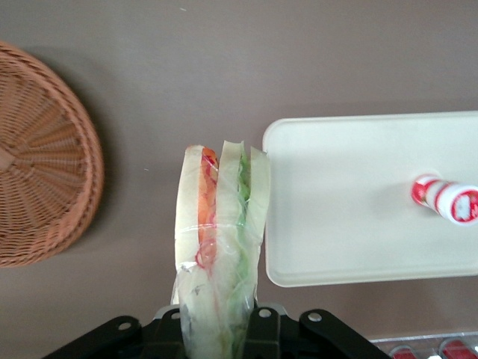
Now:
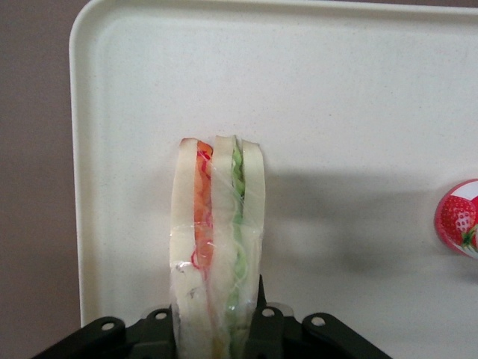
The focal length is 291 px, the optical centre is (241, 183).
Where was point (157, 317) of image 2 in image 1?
on the gripper
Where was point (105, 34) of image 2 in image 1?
[272, 131]
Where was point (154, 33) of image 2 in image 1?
[292, 129]
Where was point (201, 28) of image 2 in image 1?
[311, 125]
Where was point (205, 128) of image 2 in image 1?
[314, 164]
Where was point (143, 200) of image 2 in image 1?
[289, 198]
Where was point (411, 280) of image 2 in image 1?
[403, 217]
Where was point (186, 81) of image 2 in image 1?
[306, 147]
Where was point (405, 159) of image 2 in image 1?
[396, 167]
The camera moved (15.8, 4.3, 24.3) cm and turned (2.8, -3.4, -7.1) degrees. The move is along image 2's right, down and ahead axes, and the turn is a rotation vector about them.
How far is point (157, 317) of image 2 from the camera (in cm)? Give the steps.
Same point in image 1: it moves with the camera, so can't triangulate
Depth ≈ 11.3 cm
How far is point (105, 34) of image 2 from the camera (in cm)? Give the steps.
Same point in image 1: (272, 131)
Lens distortion: small
Corrected for the turn = (272, 131) rotated by (-2.8, 3.4, 7.1) degrees = (295, 150)
Disparity in x = 295 - 105 = 190 px
Pixels from centre = 295 - 241 = 54 px
Depth = (focal length × move right - pixels from centre × move ahead) / disparity = (291 × 15.8 - 54 × 24.3) / 190 = (4597.8 - 1312.2) / 190 = 3285.6 / 190 = 17.3 cm
